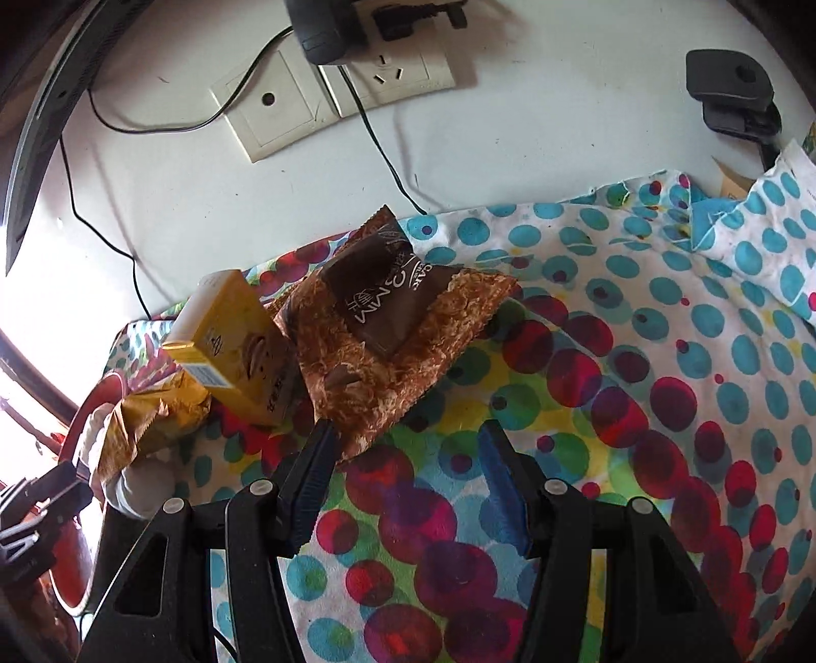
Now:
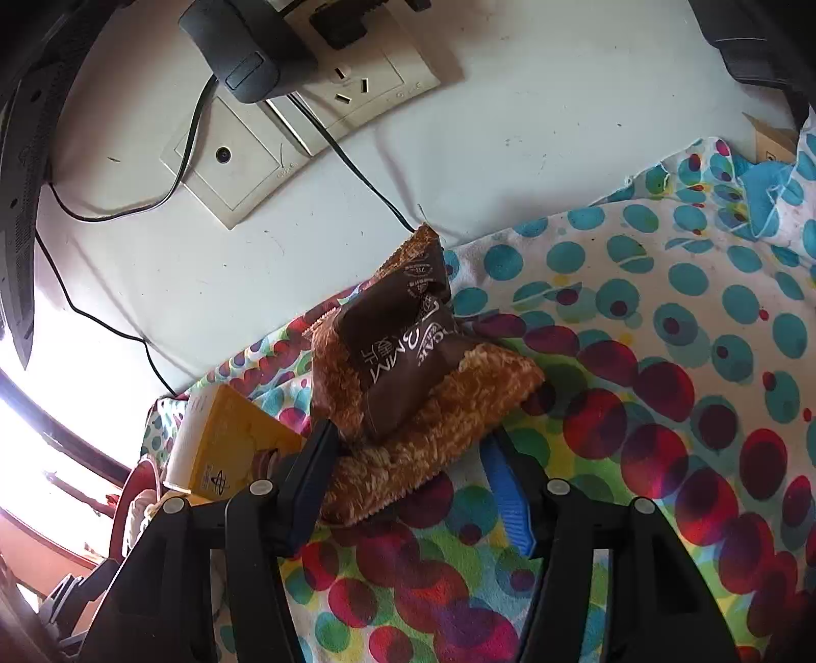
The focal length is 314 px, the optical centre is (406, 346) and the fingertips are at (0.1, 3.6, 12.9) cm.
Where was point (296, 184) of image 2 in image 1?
[321, 137]
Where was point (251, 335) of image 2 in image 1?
[240, 264]
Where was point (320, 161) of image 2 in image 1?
[347, 122]
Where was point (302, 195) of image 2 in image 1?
[323, 147]
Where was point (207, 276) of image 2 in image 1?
[217, 201]
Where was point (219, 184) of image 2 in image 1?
[256, 123]
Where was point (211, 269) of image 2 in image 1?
[223, 195]
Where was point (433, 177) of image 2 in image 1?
[432, 155]
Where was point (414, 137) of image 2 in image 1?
[424, 121]
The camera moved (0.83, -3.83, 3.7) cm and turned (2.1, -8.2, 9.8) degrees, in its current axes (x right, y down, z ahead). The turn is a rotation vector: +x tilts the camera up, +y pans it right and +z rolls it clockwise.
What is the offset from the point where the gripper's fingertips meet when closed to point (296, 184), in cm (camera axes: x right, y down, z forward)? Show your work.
In image 1: (321, 137)
Lens distortion: too large to triangulate
Estimated depth ~ 17.3 cm
Right of the camera ~ -7.1 cm
Down from the camera ~ -10.4 cm
From the fingertips = (right, down, depth) - fingertips = (-7.1, -10.4, 17.3) - (0.1, 3.6, 12.9) = (-7.2, -14.0, 4.4) cm
Between the fingers? no
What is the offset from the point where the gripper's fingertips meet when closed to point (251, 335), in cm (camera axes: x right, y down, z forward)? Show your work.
In image 1: (240, 264)
Lens distortion: too large to triangulate
Estimated depth ~ 28.2 cm
Right of the camera ~ -15.3 cm
Down from the camera ~ -1.1 cm
From the fingertips = (right, down, depth) - fingertips = (-15.3, -1.1, 28.2) - (0.1, 3.6, 12.9) = (-15.4, -4.7, 15.3) cm
Between the fingers? no
